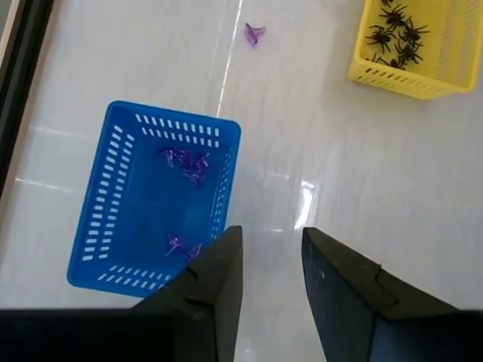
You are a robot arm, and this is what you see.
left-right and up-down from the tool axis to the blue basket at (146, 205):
left 4 in, down 3 in
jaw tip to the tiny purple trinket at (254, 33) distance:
12 in
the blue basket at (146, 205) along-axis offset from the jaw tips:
8 in
